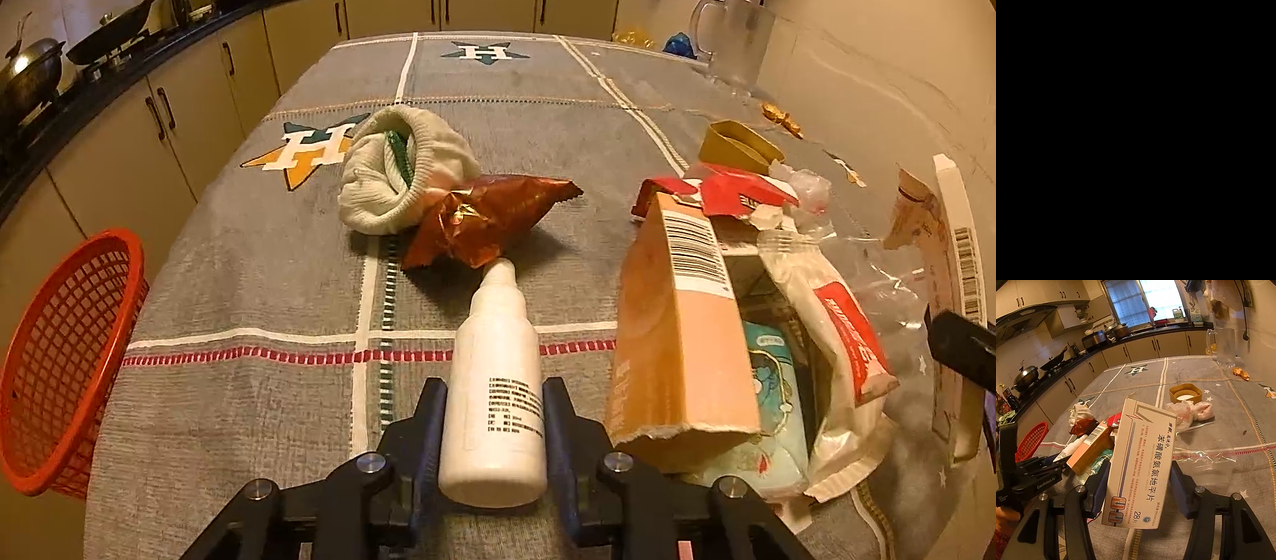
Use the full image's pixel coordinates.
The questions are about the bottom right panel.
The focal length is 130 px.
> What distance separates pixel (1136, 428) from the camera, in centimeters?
Relative to the camera, pixel (1136, 428) sits at a depth of 10.7 centimeters.
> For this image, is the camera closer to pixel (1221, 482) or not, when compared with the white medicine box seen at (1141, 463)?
no
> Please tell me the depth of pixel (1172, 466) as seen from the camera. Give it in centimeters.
The camera is separated from pixel (1172, 466) by 10.3 centimeters.
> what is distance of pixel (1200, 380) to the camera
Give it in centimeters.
The z-distance from the camera to pixel (1200, 380) is 34.1 centimeters.
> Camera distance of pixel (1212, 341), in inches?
Measured from the camera, pixel (1212, 341) is 43.4 inches away.
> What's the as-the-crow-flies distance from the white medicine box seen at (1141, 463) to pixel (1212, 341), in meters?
Between the white medicine box seen at (1141, 463) and pixel (1212, 341), the distance is 1.609 meters.
